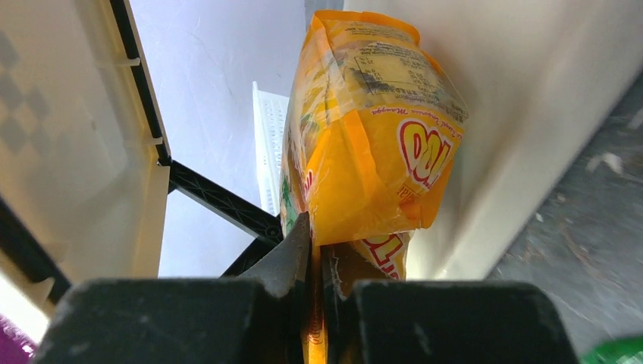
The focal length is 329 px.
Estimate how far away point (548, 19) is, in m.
0.11
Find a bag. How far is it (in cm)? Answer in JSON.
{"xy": [371, 152], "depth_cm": 10.5}
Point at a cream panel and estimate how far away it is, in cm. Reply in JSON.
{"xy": [531, 114], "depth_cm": 12.5}
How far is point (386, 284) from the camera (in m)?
0.03
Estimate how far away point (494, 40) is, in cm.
14.0
